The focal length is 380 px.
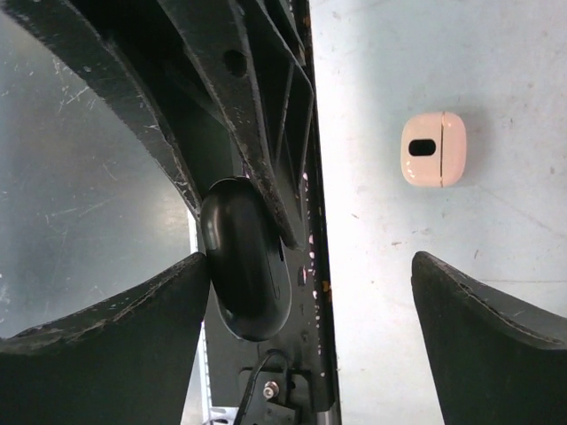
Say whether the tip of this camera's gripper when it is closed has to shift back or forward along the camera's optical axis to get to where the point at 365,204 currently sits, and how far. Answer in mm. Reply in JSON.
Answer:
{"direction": "forward", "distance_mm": 155}

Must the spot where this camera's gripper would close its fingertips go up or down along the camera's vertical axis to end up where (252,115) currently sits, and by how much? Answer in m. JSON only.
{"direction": "up", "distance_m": 0.052}

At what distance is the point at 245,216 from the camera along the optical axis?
143 millimetres

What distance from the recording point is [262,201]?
0.493ft

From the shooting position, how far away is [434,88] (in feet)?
0.92

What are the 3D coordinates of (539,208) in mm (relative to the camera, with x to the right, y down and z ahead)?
(176, -3, 248)

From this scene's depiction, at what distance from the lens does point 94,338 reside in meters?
0.07

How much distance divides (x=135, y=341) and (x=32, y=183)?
0.50 meters

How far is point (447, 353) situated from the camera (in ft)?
0.35

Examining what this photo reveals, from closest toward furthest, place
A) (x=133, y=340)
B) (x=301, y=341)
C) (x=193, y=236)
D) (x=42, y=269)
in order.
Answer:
(x=133, y=340)
(x=301, y=341)
(x=193, y=236)
(x=42, y=269)

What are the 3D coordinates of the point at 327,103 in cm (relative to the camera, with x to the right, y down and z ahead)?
(3.7, -9.2, 32.0)

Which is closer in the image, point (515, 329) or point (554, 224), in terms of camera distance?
point (515, 329)

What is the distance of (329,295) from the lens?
0.32m

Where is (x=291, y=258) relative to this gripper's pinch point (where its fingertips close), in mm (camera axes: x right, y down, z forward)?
(-3, 21, 183)

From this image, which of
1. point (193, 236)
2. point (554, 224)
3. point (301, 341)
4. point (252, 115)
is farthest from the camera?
point (193, 236)

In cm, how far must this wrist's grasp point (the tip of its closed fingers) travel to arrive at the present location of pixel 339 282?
17.3

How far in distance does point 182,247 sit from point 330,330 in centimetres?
16.6

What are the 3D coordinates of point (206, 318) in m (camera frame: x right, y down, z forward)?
(-0.072, 0.101, 0.369)

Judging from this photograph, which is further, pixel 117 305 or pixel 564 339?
pixel 117 305

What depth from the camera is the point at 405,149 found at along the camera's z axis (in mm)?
268

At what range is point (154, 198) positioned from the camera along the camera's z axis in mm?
401

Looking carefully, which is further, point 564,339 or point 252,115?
point 252,115

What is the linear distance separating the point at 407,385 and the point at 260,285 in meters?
0.21

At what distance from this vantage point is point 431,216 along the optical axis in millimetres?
281

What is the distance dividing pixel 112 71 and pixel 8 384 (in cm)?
10.4

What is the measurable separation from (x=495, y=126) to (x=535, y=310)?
21.8cm

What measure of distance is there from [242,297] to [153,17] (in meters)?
0.10
